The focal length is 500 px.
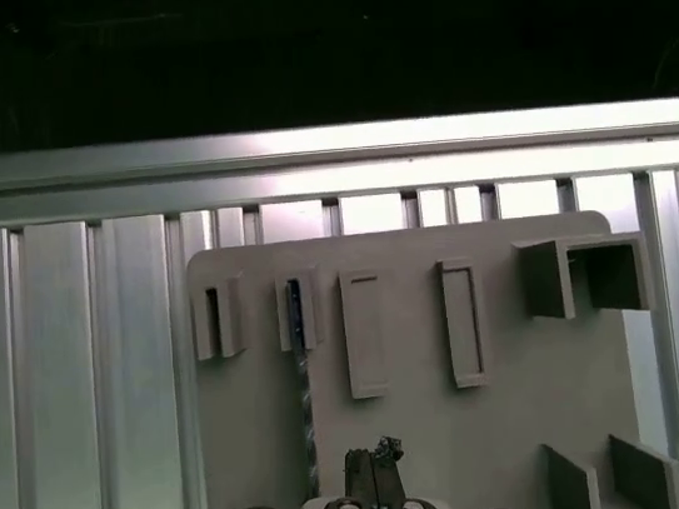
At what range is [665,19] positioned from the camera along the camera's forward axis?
1.079 m

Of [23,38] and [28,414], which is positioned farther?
[23,38]

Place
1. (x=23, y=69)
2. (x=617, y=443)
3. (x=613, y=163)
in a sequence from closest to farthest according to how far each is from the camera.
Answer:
(x=617, y=443), (x=613, y=163), (x=23, y=69)

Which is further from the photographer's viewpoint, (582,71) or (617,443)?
(582,71)

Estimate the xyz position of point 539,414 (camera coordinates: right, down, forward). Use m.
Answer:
(0.095, 0.076, 0.236)

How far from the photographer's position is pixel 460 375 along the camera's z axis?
227 mm

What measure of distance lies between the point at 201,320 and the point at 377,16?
101.4 centimetres

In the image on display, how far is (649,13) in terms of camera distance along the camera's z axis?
1079 mm

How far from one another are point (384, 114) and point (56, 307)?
0.903 m

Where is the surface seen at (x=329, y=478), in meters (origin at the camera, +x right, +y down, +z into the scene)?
(-0.005, 0.106, 0.233)

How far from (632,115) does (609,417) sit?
0.151 m

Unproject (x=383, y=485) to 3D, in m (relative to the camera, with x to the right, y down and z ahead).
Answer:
(0.012, 0.061, 0.130)

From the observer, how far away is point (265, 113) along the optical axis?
1.035 m

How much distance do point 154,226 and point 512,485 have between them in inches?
8.38

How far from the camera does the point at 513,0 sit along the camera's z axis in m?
1.071

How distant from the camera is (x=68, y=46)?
103.5 centimetres

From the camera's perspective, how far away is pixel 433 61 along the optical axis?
1056mm

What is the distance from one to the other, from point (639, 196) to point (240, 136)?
20.5 cm

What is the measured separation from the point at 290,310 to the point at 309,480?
0.086m

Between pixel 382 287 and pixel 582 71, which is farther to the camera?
pixel 582 71

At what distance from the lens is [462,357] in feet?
0.747

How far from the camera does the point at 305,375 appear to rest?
9.05 inches

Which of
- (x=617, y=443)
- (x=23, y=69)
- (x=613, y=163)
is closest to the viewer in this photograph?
(x=617, y=443)
